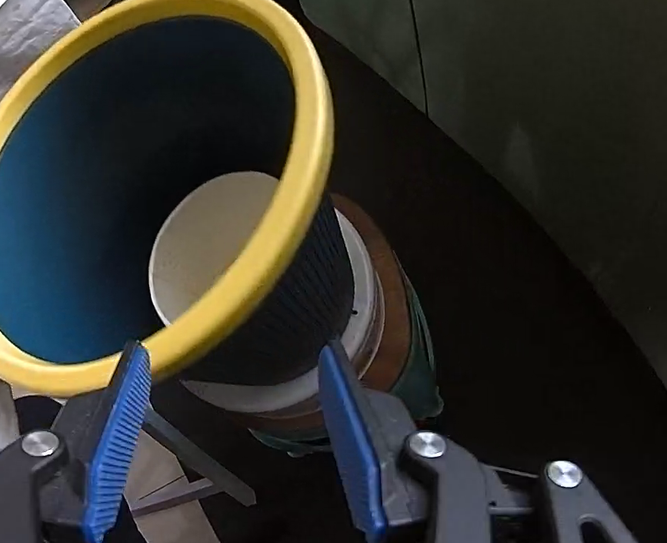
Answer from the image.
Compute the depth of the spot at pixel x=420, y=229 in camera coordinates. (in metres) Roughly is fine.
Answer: 0.83 m
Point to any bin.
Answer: x=300, y=103
